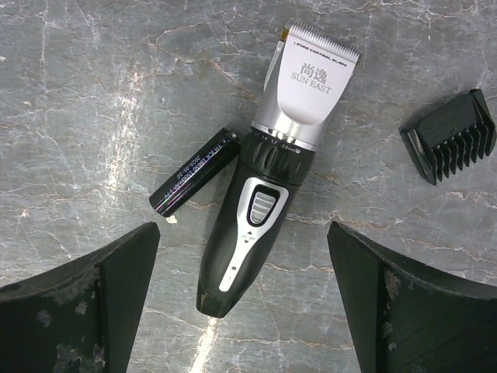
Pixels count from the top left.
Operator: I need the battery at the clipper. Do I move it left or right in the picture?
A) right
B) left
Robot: A
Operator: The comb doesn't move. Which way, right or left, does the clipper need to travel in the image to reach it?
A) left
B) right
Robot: B
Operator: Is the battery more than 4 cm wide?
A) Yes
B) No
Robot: B
